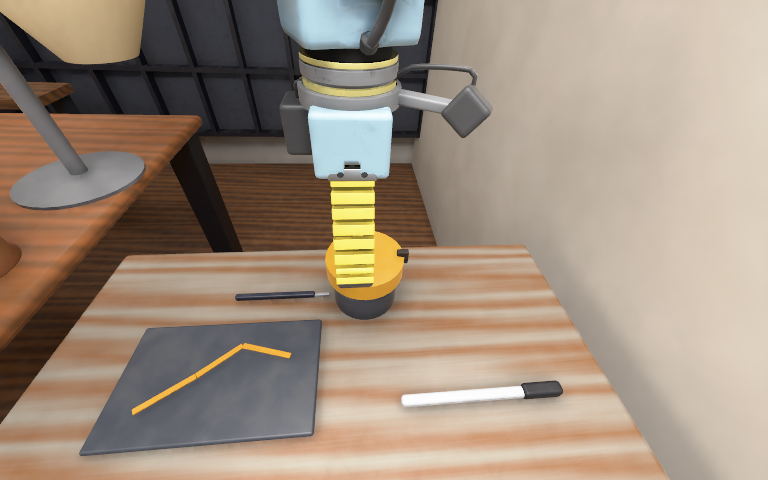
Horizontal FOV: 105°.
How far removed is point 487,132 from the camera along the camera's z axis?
3.384ft

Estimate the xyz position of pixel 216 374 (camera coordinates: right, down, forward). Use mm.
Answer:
(-226, 181, 403)

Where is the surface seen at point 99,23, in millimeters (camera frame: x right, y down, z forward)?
(-469, -357, 492)

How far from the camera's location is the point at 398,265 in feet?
1.457

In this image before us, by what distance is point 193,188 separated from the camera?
1.137m

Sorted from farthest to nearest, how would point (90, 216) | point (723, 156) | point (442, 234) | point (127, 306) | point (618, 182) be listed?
point (442, 234), point (90, 216), point (618, 182), point (127, 306), point (723, 156)

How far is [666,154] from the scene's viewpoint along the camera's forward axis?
1.457 feet

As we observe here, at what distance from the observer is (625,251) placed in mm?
516

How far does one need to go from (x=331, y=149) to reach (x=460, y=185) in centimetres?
118.8

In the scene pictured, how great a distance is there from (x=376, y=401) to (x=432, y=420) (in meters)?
0.075

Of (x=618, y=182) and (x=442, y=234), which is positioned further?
(x=442, y=234)

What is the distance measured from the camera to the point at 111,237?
5.351ft

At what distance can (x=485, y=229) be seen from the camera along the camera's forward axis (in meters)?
1.067

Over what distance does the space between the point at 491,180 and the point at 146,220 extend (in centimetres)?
190.3

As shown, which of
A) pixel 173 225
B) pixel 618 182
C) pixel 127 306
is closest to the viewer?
pixel 127 306

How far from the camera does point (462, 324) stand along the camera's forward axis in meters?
0.486

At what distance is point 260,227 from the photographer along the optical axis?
5.733 ft

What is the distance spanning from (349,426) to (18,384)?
1.478 m

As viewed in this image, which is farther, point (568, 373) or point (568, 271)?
point (568, 271)

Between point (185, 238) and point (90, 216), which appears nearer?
point (90, 216)

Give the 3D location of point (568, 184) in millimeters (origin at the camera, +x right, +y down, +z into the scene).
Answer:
(401, -121, 649)

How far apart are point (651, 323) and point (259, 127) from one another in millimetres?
2112

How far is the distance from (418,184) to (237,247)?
1274mm
